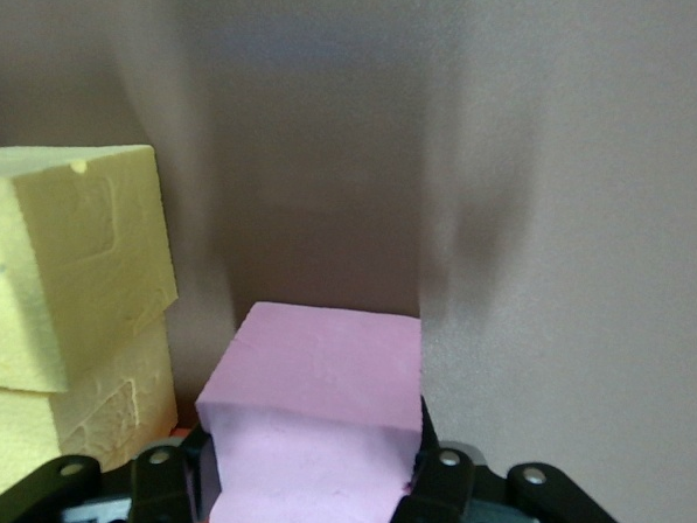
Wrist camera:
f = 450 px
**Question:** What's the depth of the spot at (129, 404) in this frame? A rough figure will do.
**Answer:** 6 inches

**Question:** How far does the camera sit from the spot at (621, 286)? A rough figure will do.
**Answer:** 6 inches

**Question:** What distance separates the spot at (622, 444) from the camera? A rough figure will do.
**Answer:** 7 inches

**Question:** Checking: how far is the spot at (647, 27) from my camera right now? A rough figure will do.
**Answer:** 5 inches

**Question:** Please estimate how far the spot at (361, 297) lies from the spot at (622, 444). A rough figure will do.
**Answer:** 5 inches

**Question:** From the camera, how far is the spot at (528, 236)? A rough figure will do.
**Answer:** 6 inches

